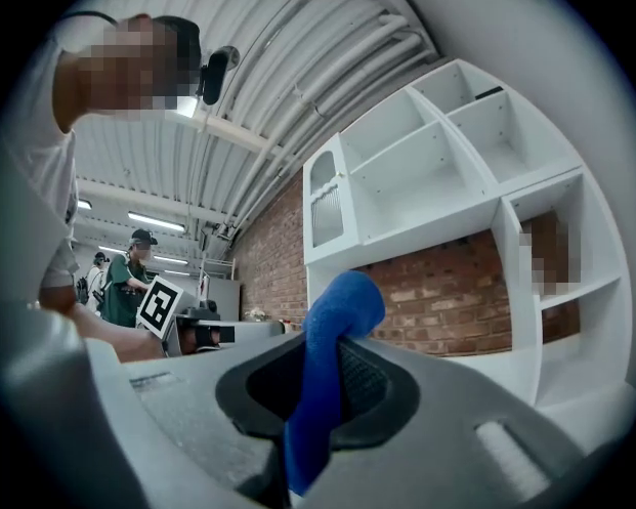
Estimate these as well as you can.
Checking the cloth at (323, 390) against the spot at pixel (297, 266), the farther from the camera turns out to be the spot at pixel (297, 266).
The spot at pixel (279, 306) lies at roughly 1456 mm from the camera.
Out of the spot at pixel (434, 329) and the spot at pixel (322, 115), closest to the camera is the spot at pixel (434, 329).
